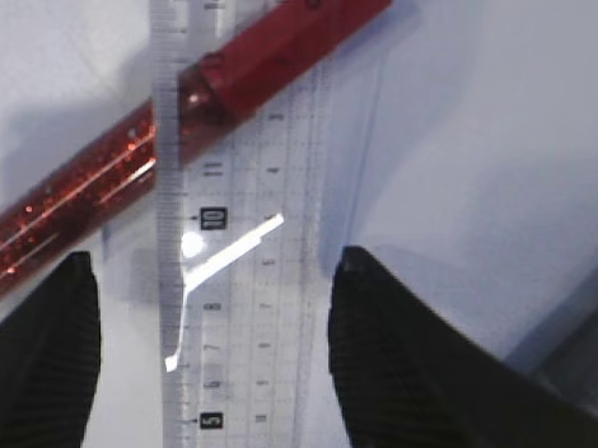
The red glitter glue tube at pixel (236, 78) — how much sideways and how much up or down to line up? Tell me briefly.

That's 0.4 centimeters to the right and 3.9 centimeters up.

